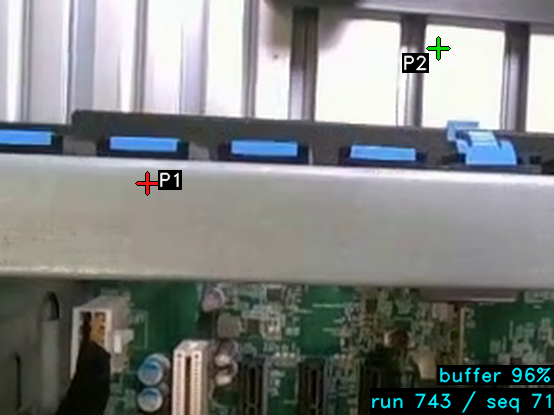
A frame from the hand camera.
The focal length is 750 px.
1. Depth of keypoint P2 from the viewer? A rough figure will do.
In this image, the depth of keypoint P2 is roughly 0.27 m.
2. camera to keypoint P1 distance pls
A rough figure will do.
The distance between the lens and keypoint P1 is 0.11 m.
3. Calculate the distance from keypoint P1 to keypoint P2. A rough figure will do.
Taking depth into account, keypoint P1 and keypoint P2 are 0.19 m apart.
